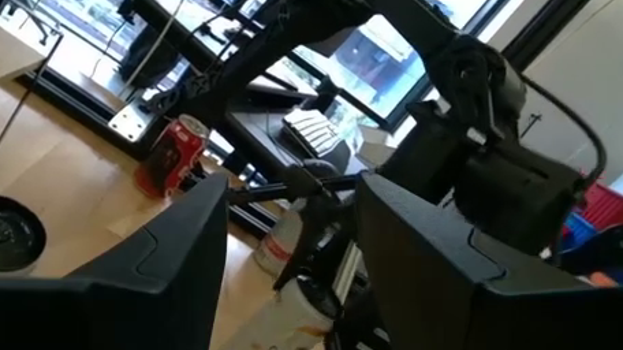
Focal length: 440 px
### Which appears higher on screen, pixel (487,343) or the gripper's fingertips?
the gripper's fingertips

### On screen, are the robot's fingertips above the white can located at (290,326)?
yes

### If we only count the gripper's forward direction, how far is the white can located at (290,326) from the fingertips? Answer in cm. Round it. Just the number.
20

